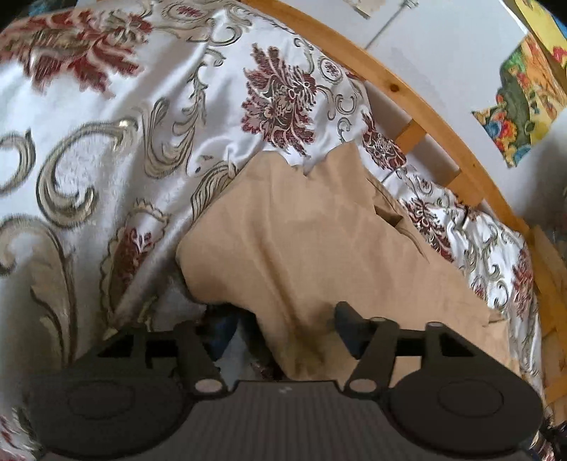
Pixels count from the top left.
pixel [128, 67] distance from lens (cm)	13
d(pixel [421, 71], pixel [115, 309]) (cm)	70
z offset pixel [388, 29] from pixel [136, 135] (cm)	30
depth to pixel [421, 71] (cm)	47
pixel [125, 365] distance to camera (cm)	6
